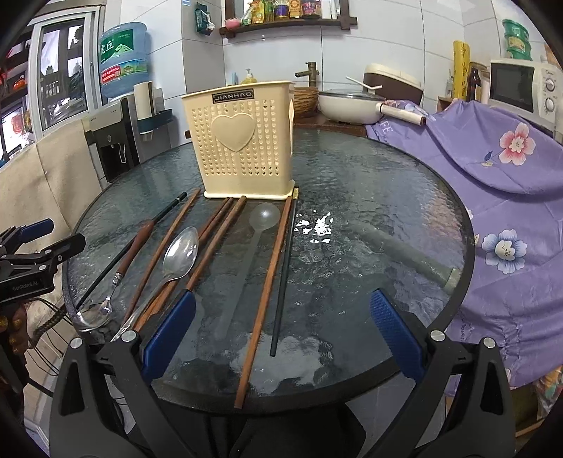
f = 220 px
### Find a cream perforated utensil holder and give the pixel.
(246, 140)

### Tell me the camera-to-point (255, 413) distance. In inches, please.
3.8 in

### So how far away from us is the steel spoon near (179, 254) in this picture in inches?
7.2 in

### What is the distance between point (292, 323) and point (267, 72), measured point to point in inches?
51.6 in

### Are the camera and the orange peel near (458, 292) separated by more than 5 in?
not in frame

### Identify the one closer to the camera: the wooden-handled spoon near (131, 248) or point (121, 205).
the wooden-handled spoon near (131, 248)

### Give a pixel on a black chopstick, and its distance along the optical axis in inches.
(283, 271), 7.7 in

